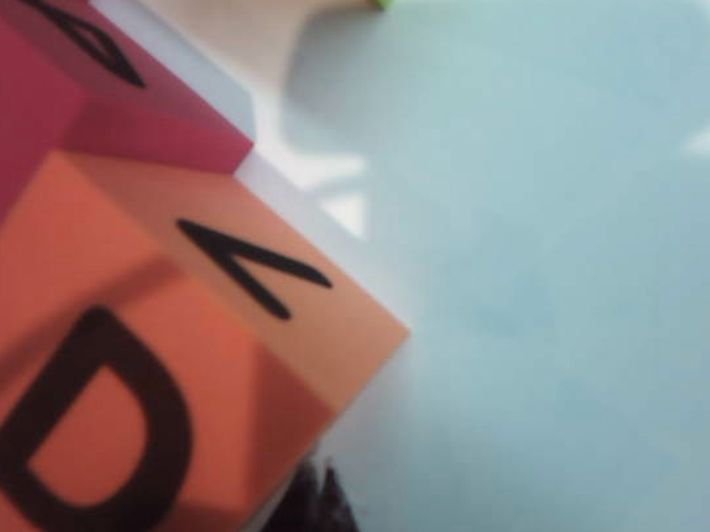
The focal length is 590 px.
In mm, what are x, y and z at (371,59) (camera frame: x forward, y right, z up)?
(117, 3, 41)

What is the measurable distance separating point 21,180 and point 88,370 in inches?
1.06

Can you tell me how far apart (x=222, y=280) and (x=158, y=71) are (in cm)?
6.2

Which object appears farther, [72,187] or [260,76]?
[260,76]

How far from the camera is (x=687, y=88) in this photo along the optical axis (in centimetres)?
10.3

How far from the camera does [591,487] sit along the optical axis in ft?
0.370

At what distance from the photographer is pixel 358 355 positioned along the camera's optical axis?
0.092 m

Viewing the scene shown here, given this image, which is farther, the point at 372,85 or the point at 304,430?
the point at 372,85

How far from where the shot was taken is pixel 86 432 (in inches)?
3.17

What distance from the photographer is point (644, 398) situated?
4.30 inches

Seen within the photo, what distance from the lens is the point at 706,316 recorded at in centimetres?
10.5

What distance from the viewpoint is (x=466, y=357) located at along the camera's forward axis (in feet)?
0.384

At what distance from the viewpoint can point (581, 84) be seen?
0.353 feet

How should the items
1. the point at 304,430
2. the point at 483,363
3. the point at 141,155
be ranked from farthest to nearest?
the point at 483,363
the point at 141,155
the point at 304,430

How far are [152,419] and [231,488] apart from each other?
0.014m

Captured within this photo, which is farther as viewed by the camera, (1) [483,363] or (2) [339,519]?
(1) [483,363]

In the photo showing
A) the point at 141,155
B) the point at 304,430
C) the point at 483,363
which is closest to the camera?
the point at 304,430

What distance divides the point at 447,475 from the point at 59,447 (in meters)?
0.072

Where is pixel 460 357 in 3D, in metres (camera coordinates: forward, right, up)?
(0.118, 0.021, -0.018)

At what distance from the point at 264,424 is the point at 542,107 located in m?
0.076

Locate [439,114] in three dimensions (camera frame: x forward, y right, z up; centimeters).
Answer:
(11.5, 1.6, 3.0)

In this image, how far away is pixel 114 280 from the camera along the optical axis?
0.256 feet
